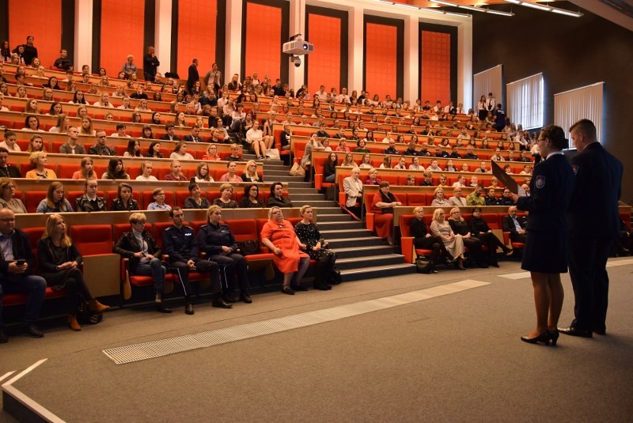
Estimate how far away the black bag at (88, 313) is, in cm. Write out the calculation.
Endpoints: (77, 314), (102, 314)
True span ≈ 19.8 cm
Span in the image = 102 − 77 = 25 px
Focal length ≈ 500 px
Depth = focal length × true span ÷ span in the image = 500 × 19.8 ÷ 25 = 396.0 cm
